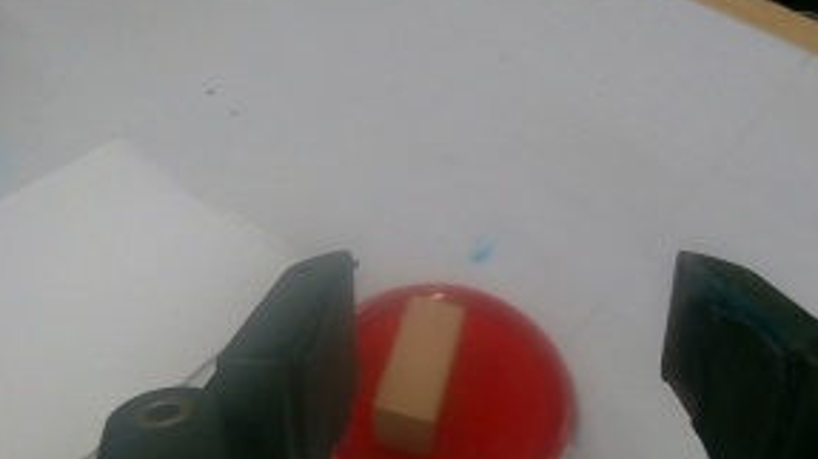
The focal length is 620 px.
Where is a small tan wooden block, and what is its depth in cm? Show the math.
Pixel: (409, 406)
Edge pixels: (398, 447), (433, 300)
Size in pixels = √((433 − 398)² + (447 − 300)²) = 151 px
Real size ≈ 3.9 cm
Depth = focal length × real size ÷ size in pixels = 620 × 3.9 ÷ 151 = 16.0 cm
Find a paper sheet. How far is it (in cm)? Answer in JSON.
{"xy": [55, 309], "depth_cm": 19.3}
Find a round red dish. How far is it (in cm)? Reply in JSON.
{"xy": [503, 434], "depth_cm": 17.1}
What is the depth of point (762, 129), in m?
0.310
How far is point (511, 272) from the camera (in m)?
0.227
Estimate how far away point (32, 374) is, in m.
0.178
